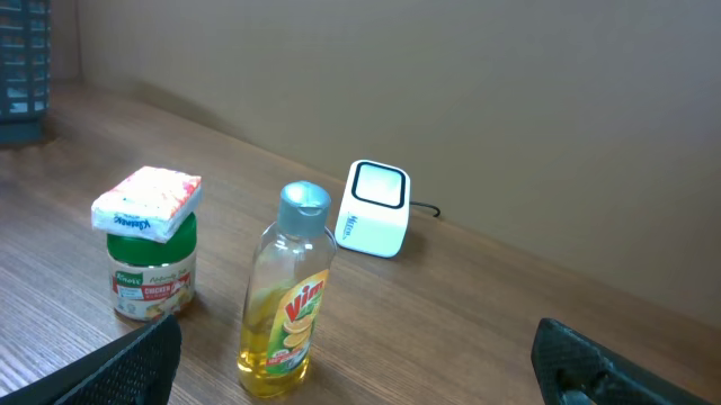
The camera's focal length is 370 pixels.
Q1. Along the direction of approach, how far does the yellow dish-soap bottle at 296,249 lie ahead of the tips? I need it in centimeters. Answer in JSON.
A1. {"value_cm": 12.1}

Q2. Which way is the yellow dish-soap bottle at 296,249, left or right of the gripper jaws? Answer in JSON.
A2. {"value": "left"}

